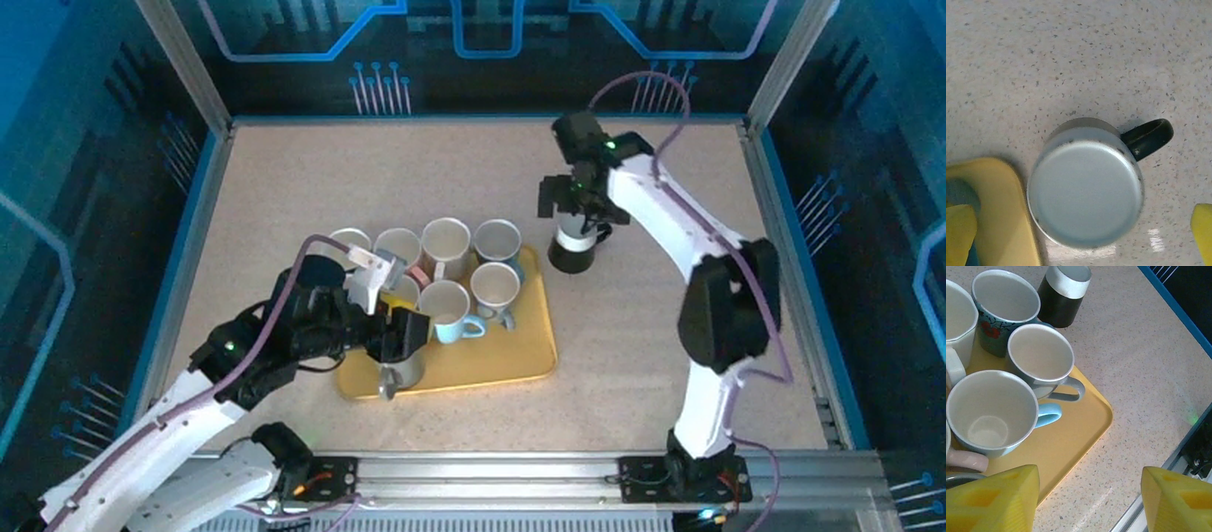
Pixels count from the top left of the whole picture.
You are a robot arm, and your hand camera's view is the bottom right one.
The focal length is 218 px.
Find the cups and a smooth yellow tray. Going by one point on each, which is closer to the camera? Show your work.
Cups: at (992, 414), depth ≈ 28.9 cm
Smooth yellow tray: at (1081, 426), depth ≈ 35.5 cm
Depths: 28.9 < 35.5
Answer: cups
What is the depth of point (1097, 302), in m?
0.509
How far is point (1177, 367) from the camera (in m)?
0.544
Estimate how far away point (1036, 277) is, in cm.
45.5
